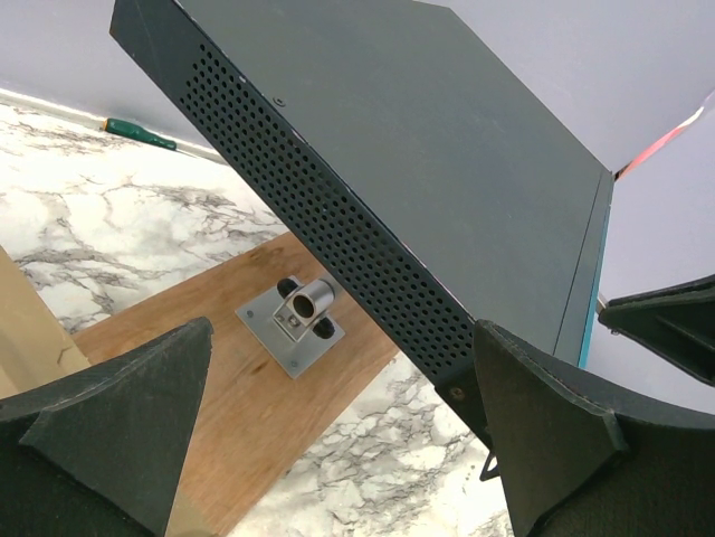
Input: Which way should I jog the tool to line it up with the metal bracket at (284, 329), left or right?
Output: left
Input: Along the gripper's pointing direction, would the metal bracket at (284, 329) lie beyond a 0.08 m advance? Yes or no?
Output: yes
